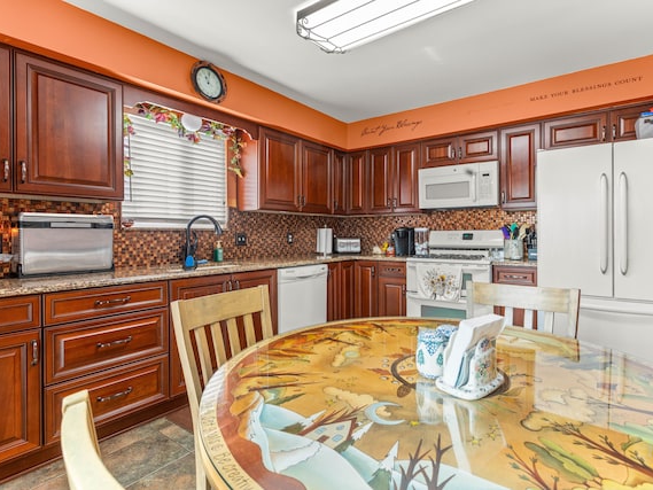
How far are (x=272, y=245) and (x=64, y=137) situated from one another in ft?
6.83

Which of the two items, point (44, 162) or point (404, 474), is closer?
point (404, 474)

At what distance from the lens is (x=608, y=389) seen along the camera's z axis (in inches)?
33.3

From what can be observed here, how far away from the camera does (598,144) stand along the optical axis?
2.66 metres

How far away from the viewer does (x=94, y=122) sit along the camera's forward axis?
7.46 ft

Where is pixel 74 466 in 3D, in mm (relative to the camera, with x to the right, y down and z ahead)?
(-237, 209, 353)

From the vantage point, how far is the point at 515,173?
10.7 feet

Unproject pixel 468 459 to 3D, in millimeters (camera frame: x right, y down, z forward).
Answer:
(239, 359, 598)

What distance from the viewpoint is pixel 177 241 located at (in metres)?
3.04

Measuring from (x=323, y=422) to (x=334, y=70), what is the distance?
2897mm

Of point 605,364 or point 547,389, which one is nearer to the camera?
point 547,389

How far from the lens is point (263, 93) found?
327cm

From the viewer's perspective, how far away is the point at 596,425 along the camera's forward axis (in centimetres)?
69

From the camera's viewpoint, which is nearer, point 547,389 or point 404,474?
point 404,474

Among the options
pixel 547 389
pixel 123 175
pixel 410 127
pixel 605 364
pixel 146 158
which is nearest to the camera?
pixel 547 389

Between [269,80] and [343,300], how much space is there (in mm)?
2239

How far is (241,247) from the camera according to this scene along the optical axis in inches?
140

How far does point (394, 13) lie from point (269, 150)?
1736mm

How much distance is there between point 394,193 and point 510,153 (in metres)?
1.23

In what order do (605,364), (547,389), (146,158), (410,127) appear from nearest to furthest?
(547,389)
(605,364)
(146,158)
(410,127)

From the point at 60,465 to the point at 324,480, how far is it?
208 centimetres

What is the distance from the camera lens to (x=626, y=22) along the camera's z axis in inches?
88.3

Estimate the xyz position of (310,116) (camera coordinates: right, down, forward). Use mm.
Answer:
(-163, -1348, 3817)
